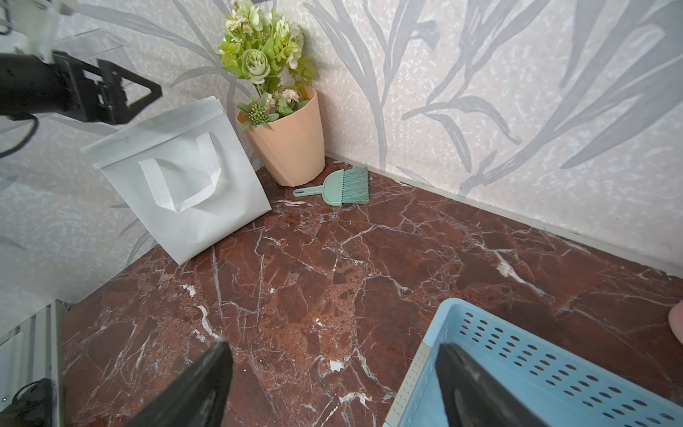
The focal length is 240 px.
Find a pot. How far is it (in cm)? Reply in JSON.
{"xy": [292, 148], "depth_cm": 55.7}
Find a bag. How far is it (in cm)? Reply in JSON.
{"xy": [200, 217], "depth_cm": 50.7}
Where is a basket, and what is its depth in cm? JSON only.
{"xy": [425, 365], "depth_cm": 25.9}
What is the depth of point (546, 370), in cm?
25.7
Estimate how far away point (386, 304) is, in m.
0.385
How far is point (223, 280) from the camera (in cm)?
49.3
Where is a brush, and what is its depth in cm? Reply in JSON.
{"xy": [344, 191], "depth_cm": 57.8}
